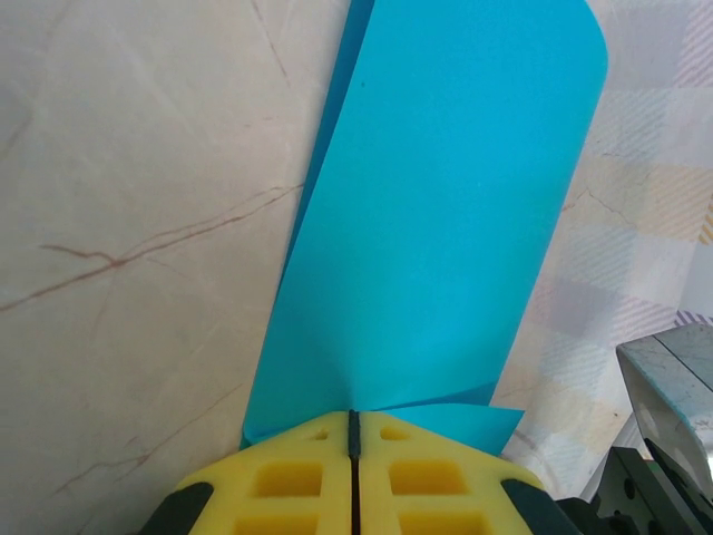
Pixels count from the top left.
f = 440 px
Nearer to camera: the point at <520, 273>, or the point at <349, 396>? Answer in a sentence. -> Comparing the point at <520, 273> with the point at <349, 396>, the nearer to the camera is the point at <349, 396>.
Give me the depth of the point at <574, 39>. Answer in a sentence. -> The point at <574, 39> sits 4.6in from the camera.
Camera distance of the point at <574, 379>? Answer in a sentence. -> In camera coordinates, the point at <574, 379> has a depth of 9.1in.
